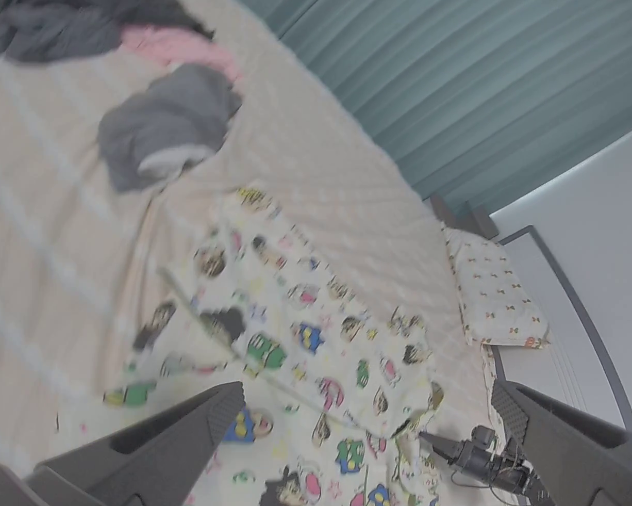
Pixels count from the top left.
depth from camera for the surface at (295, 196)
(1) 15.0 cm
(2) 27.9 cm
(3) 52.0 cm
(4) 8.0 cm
(3)

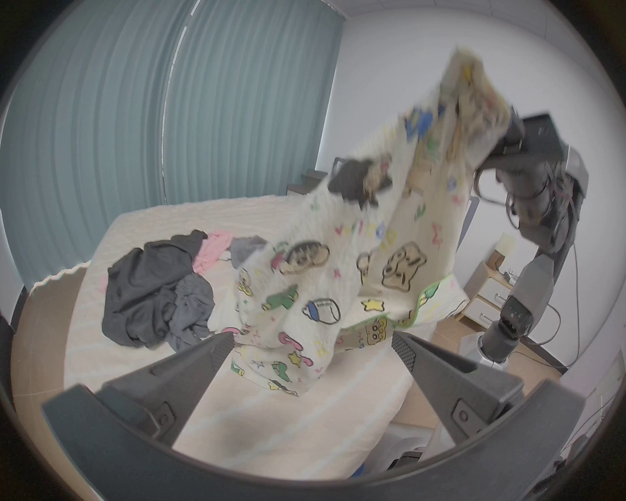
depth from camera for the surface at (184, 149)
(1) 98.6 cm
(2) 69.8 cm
(1)

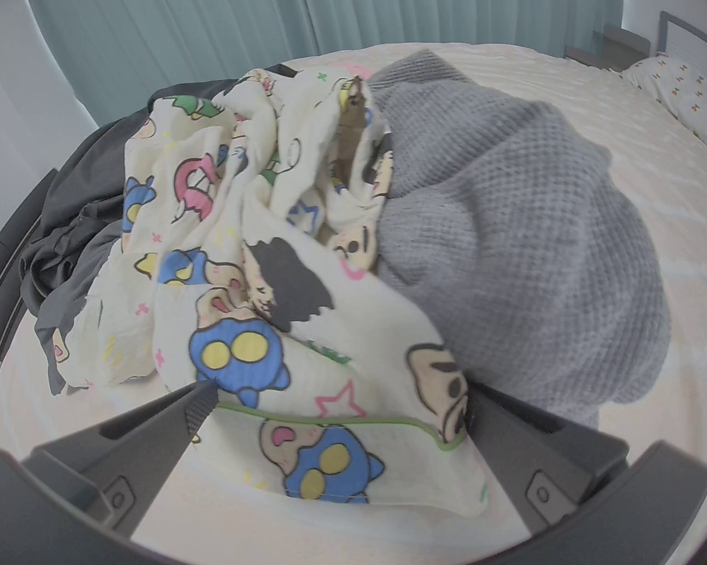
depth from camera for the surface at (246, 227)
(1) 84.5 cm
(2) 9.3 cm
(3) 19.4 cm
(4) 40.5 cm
(2)

